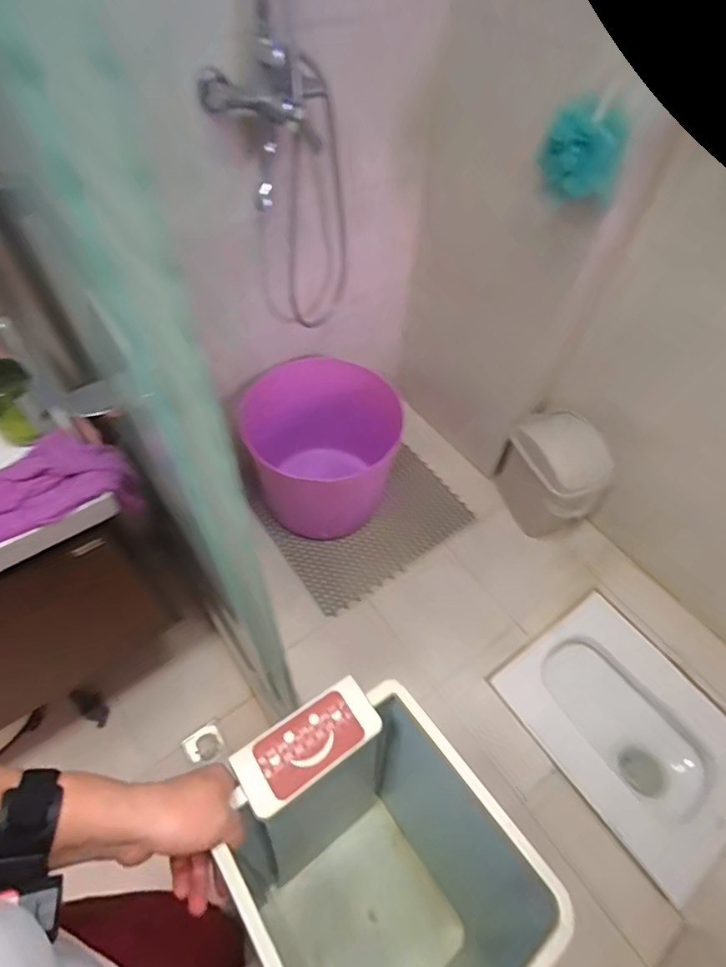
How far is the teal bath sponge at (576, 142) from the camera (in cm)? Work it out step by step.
Edges: (584, 95), (584, 203)
Actual size ≈ 19.5 cm
Apparent size = 203 - 95 = 108 px
Focal length ≈ 490 px
Depth = focal length × actual size / apparent size = 490 × 19.5 / 108 = 88.5 cm
